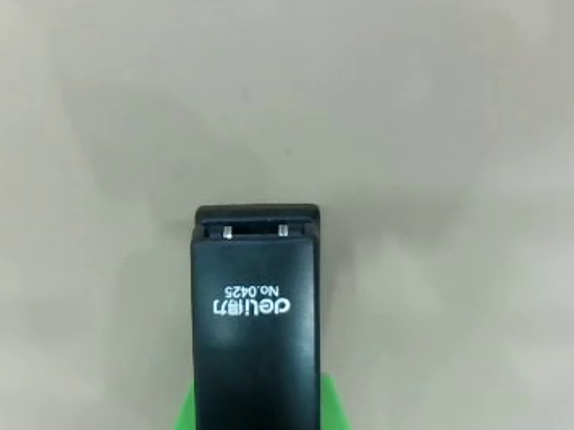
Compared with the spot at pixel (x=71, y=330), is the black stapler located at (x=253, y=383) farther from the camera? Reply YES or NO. NO.
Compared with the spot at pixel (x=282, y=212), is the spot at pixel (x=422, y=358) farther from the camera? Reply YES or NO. YES.
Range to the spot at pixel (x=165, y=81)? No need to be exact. 7 inches.
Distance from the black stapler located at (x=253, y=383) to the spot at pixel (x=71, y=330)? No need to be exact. 4 inches.
